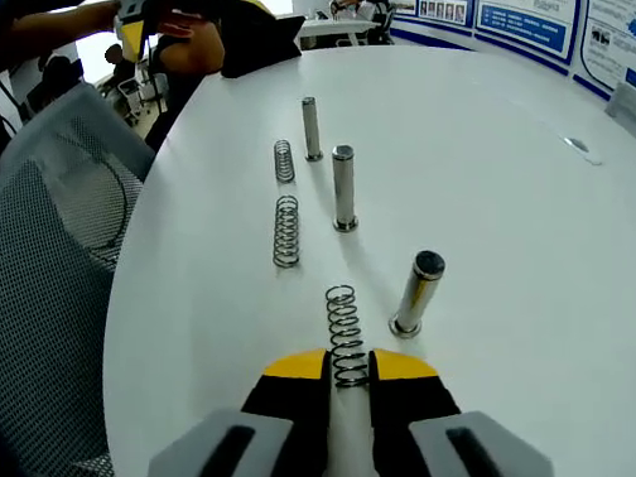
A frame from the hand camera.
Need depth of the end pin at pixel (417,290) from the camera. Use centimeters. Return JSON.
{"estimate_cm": 9.2}
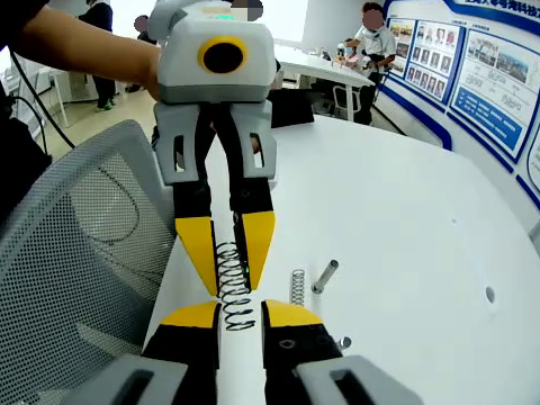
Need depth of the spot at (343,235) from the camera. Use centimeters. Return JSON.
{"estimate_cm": 36.9}
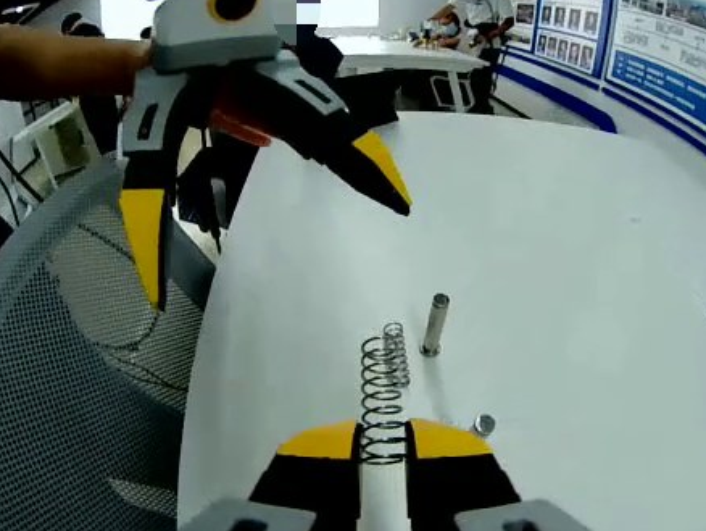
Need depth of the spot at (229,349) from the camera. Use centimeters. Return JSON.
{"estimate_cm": 26.5}
